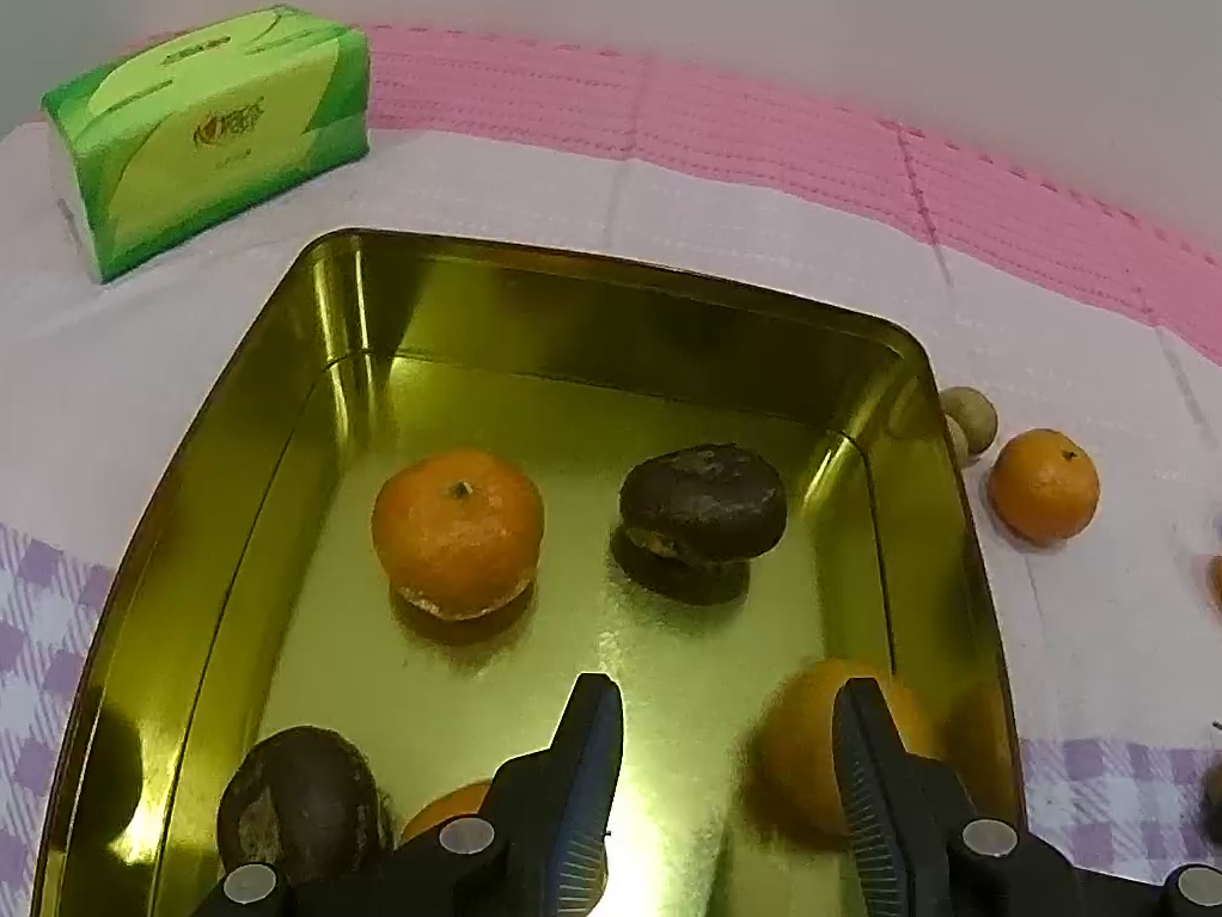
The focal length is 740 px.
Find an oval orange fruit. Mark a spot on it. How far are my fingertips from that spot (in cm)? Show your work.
Where the fingertips would meet: at (718, 697), depth ≈ 13.1 cm
Oval orange fruit: at (457, 523), depth ≈ 16.3 cm
Ahead = object depth - fingertip depth = 16.3 - 13.1 = 3.2 cm
Right of the fingertips ≈ -6.0 cm
Down from the fingertips ≈ -3.1 cm
Total distance = √(ahead² + right² + down²) = √(3.2² + (-6.0)² + (-3.1)²) = 7.5 cm
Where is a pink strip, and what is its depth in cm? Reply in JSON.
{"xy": [709, 123], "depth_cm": 38.8}
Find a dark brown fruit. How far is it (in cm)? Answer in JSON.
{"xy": [304, 809], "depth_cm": 11.9}
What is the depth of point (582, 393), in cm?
23.8
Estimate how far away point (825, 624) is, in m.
0.213
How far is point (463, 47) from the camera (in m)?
0.403
